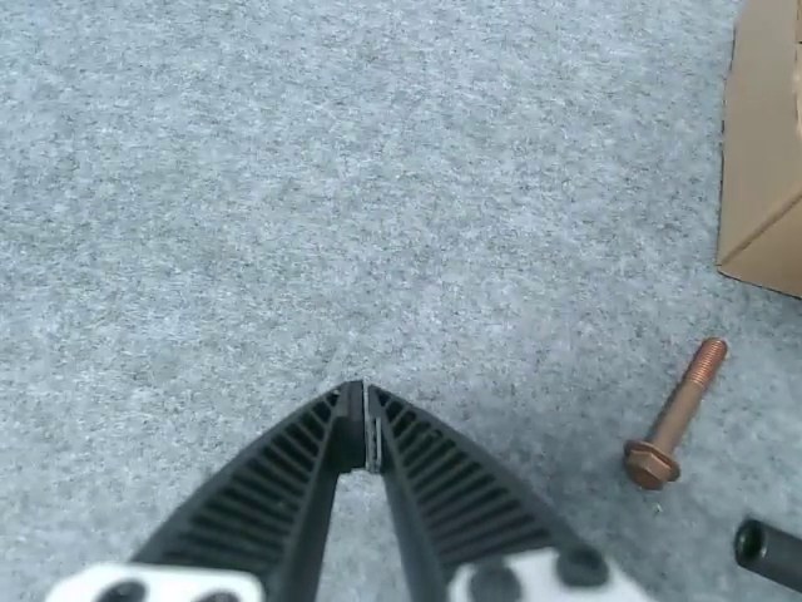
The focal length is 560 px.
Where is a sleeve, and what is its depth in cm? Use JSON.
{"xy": [766, 553], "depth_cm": 19.7}
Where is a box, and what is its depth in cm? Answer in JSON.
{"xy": [766, 138], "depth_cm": 24.8}
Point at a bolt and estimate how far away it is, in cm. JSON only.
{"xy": [673, 413], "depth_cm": 22.4}
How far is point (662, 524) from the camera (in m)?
0.214
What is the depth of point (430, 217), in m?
0.265
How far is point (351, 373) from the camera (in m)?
0.230
